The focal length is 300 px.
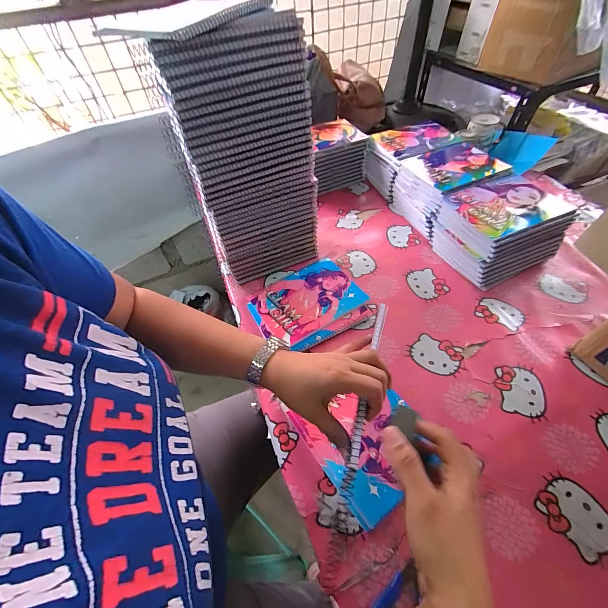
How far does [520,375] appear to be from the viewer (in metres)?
0.490

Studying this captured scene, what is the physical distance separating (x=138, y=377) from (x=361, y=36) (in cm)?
126.0

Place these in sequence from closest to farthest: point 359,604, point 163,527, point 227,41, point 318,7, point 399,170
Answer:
point 163,527, point 359,604, point 227,41, point 399,170, point 318,7

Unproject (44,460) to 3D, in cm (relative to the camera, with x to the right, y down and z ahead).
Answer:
(-15.2, 9.2, 17.8)

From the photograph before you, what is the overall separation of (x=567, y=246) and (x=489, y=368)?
37.4 cm

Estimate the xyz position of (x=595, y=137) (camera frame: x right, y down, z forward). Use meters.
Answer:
(1.031, -0.591, 1.075)

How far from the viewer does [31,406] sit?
181 mm

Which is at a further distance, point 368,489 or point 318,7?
point 318,7

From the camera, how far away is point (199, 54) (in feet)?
1.233

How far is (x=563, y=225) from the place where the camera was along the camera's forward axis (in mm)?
572

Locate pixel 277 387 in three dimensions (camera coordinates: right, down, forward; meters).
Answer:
(-0.029, 0.090, 0.327)

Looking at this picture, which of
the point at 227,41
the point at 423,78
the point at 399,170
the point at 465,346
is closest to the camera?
the point at 227,41

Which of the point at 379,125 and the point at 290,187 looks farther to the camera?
the point at 379,125

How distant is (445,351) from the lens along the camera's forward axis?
530 millimetres

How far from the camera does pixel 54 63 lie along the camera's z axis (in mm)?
777

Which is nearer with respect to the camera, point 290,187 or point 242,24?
point 242,24

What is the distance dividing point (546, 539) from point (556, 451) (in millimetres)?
113

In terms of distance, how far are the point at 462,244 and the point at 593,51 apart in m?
0.607

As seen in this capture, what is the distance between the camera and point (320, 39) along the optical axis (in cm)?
97.8

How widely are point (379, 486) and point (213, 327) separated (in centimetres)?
29.2

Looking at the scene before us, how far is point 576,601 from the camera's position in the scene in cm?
33.0

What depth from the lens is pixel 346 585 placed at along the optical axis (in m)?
0.348

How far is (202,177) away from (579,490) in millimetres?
678
